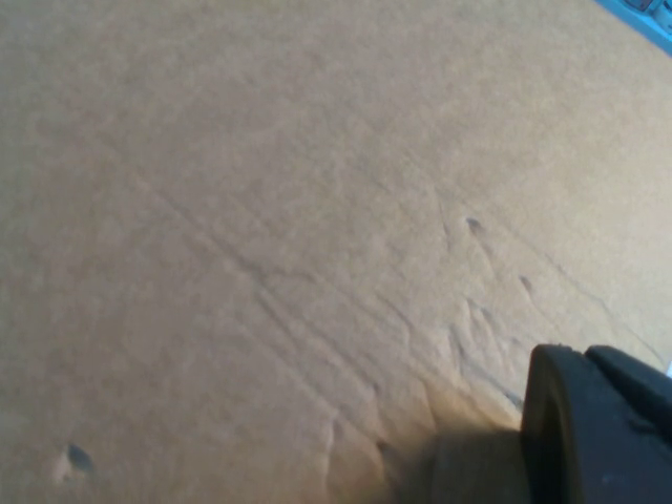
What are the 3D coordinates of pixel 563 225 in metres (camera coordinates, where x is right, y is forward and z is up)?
(0.052, 0.149, 0.008)

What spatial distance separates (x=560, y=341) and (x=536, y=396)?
0.022 metres

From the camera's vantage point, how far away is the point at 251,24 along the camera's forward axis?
15.1 cm

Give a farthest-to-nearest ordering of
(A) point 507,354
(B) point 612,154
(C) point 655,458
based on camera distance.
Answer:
1. (B) point 612,154
2. (A) point 507,354
3. (C) point 655,458

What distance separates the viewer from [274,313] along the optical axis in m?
0.107

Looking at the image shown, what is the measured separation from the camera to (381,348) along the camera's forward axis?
0.111 meters

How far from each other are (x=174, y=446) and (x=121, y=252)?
1.30 inches

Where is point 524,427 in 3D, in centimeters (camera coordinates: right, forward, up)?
(3.4, 11.6, -3.1)

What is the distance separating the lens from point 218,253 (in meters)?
0.110

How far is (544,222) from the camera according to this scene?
14.8 centimetres

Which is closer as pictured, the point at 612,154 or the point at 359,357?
the point at 359,357

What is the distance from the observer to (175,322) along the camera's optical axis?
10.0cm

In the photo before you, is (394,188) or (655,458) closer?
(655,458)

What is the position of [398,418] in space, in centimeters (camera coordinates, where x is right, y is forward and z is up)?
(1.0, 10.4, -2.6)

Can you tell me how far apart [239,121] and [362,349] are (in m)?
0.054

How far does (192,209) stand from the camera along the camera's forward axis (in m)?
0.113

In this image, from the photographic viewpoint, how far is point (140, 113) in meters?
0.122

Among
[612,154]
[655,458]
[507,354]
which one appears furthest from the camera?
[612,154]

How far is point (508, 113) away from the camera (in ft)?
0.552

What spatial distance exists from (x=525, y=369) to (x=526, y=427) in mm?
11

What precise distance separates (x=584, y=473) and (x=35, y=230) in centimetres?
8.6

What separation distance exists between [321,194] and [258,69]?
36 millimetres

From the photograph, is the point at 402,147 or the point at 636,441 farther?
the point at 402,147
